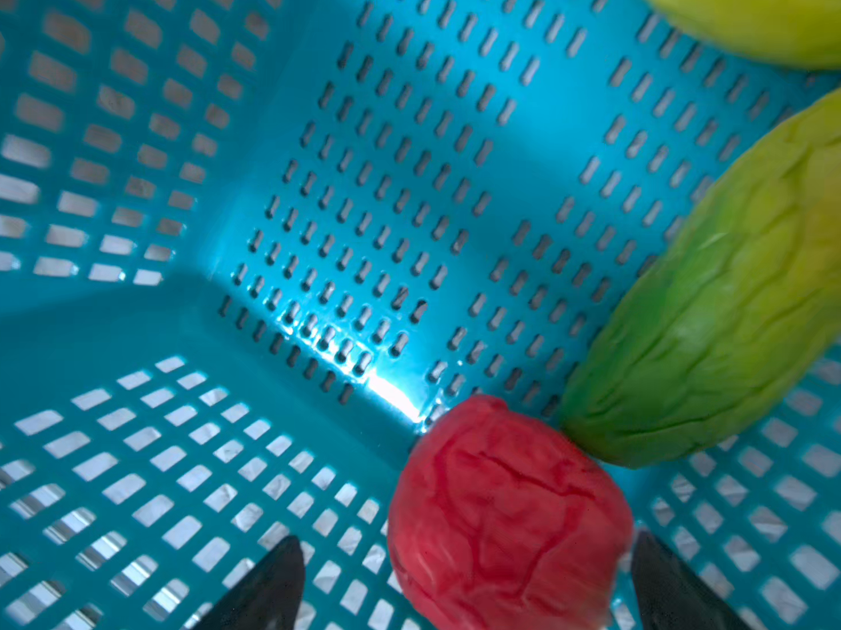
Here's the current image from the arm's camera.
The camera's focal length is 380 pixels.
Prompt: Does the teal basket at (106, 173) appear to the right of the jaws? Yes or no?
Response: No

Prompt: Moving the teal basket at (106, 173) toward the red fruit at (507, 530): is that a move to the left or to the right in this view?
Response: right

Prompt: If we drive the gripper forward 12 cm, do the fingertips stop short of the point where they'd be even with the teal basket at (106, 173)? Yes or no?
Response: No

